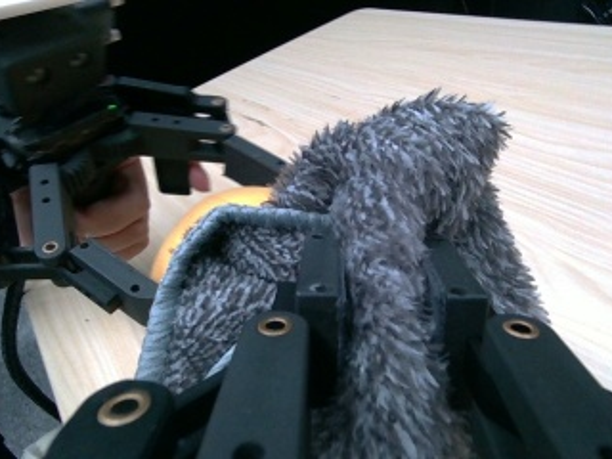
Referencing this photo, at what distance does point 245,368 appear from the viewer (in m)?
0.062

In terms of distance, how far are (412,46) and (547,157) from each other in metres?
0.290

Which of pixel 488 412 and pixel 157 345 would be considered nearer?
pixel 488 412

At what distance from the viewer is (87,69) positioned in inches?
7.63

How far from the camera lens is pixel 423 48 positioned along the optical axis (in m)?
0.506

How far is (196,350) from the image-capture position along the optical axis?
95 mm

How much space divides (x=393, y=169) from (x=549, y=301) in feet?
0.554

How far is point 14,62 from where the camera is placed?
0.551 ft

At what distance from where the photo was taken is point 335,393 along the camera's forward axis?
3.08 inches

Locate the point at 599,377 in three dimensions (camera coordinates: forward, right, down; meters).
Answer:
(0.177, 0.131, 0.066)

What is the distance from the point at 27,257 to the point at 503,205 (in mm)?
262

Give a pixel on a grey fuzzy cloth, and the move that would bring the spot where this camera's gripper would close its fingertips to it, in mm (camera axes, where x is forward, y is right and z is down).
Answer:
(406, 192), offset (-21, 6, -15)

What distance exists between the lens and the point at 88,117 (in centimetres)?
19.3

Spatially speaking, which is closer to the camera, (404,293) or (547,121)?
(404,293)

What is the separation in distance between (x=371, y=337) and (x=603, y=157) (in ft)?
0.965

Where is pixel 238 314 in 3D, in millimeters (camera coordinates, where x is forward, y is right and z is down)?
(97, -15, 20)

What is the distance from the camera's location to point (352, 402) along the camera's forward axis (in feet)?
0.243

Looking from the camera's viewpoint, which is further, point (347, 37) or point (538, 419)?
point (347, 37)
